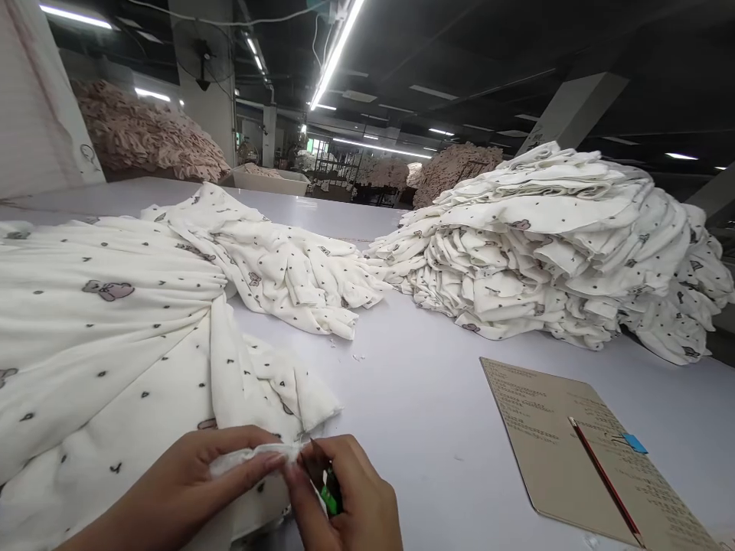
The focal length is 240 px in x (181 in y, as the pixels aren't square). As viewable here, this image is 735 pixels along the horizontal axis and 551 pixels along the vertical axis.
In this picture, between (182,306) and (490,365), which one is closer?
(182,306)

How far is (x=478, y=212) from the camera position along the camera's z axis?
0.62 metres

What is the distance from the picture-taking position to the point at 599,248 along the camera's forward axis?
1.735 ft

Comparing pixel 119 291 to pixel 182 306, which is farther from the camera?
pixel 182 306

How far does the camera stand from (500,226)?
2.001ft

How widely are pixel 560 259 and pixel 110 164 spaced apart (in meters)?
3.54

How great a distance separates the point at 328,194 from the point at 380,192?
147.3 cm

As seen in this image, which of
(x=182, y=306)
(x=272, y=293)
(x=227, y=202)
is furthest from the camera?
(x=227, y=202)

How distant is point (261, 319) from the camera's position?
0.54 meters

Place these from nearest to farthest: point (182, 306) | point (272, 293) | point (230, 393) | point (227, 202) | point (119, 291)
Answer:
point (230, 393)
point (119, 291)
point (182, 306)
point (272, 293)
point (227, 202)

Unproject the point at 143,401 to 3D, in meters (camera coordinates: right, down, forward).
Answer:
(-0.254, 0.191, 0.246)

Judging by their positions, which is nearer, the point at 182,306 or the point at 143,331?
the point at 143,331

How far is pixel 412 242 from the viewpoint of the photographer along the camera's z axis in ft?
2.65

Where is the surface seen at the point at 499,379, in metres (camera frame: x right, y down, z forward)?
(0.276, 0.293, 0.549)

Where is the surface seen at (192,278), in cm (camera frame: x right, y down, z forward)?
(-31.6, 0.8, 39.8)

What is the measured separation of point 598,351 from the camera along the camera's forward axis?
0.78 metres

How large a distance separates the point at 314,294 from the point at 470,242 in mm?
431

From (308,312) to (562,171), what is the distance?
684mm

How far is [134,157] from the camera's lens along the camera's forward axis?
6.865ft

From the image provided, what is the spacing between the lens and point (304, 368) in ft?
1.30

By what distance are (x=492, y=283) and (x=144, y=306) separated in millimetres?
717

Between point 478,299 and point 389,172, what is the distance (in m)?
6.18

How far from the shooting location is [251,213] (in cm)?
61.2
